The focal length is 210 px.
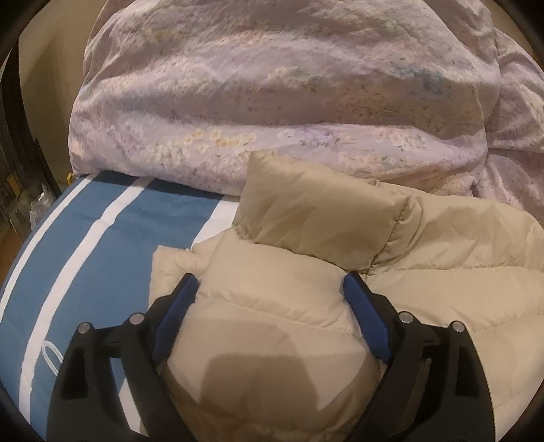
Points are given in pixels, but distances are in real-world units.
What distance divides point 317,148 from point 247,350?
15.1 cm

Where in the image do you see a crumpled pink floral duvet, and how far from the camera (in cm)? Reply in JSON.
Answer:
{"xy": [272, 85], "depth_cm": 14.4}

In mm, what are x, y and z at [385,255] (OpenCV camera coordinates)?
(69, 20, 112)

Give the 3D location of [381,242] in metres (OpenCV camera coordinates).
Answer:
(0.063, 0.012, 0.106)

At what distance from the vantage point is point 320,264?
117 mm

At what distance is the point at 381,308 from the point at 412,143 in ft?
0.475

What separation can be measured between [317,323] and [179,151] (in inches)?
7.21

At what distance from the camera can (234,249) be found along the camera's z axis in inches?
4.72

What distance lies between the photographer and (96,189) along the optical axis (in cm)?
21.3

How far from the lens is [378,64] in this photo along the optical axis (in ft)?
0.372

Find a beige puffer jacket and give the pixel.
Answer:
[442, 245]

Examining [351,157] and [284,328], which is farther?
[351,157]

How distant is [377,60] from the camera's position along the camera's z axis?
0.366ft

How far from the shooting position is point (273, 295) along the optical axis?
0.094 metres

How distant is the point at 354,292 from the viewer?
95mm

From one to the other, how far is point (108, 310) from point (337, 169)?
215 millimetres

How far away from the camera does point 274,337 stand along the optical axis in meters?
0.079

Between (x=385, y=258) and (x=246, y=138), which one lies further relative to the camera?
(x=246, y=138)

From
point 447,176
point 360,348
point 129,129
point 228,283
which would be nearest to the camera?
point 360,348
